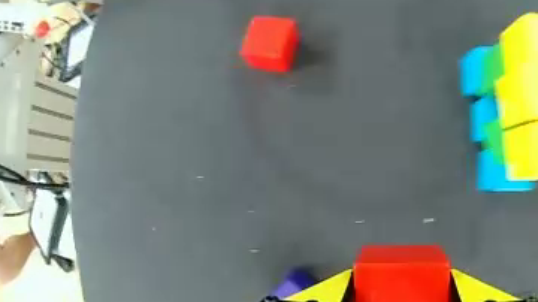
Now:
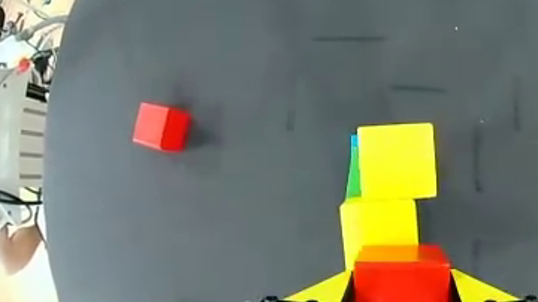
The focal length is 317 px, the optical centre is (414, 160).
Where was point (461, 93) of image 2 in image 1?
hidden
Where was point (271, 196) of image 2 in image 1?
[390, 108]
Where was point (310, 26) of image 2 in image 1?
out of view
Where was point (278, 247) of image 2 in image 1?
[397, 156]
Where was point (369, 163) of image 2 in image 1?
[534, 41]
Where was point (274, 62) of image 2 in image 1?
out of view
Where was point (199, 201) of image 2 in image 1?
[307, 118]
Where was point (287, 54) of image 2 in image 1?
out of view
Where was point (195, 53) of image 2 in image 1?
out of view
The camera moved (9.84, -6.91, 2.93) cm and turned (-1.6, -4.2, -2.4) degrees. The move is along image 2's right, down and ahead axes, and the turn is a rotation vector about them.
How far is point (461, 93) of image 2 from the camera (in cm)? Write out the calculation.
Same point in image 1: hidden, so can't triangulate
Estimated depth: about 21.7 cm
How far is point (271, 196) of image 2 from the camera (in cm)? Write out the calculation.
Same point in image 1: (390, 108)
Lens distortion: too large to triangulate
Estimated depth: about 19.9 cm
